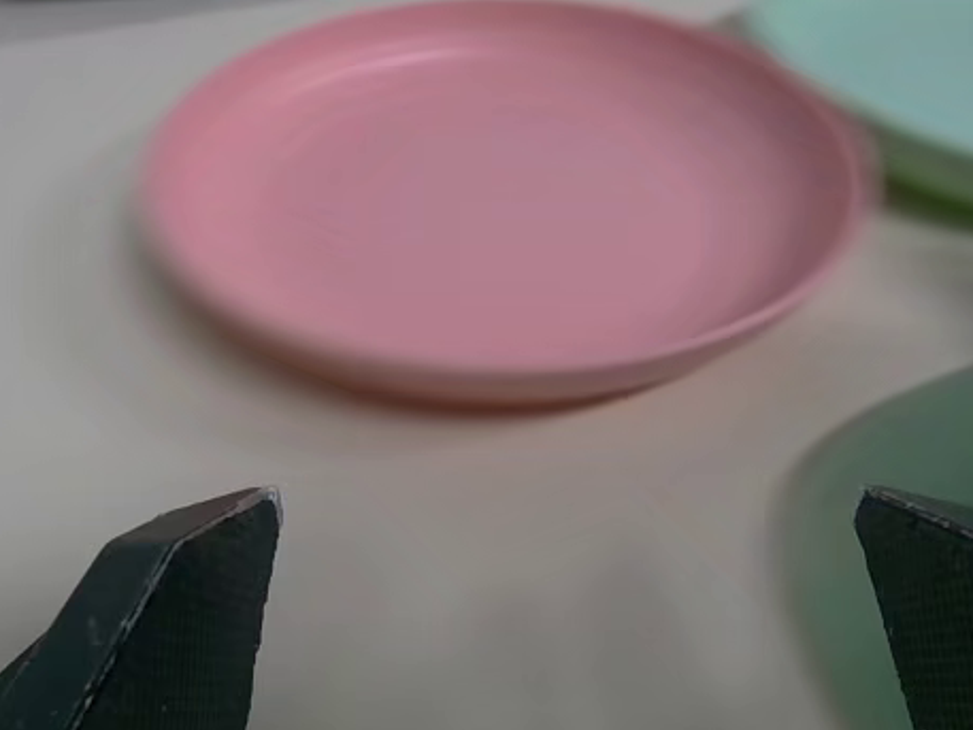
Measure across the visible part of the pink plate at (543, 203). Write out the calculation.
Physical span ≈ 18.8 cm
Endpoints: (141, 203), (863, 203)
Span in the image = 863 − 141 = 722 px
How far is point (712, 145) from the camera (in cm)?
27.0
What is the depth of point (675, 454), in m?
0.19
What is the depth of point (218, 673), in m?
0.08
